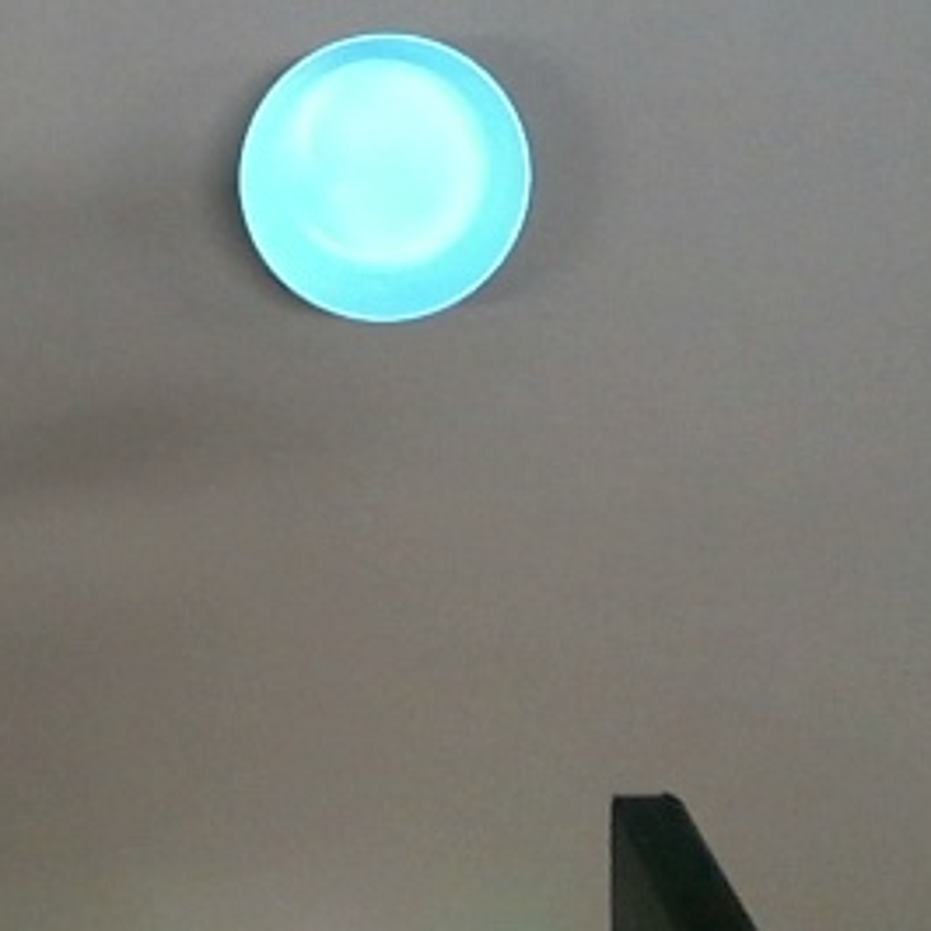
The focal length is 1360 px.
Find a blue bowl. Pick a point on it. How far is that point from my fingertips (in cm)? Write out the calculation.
Where the fingertips would meet: at (213, 820), depth ≈ 16.4 cm
Blue bowl: at (383, 162), depth ≈ 59.4 cm
Ahead = object depth - fingertip depth = 59.4 - 16.4 = 43.0 cm
Right of the fingertips ≈ 4.6 cm
Down from the fingertips ≈ -13.2 cm
Straight-line distance = √(ahead² + right² + down²) = √(43.0² + 4.6² + (-13.2)²) = 45.2 cm
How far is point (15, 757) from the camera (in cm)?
68.2
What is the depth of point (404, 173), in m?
0.595
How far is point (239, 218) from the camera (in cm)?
60.7
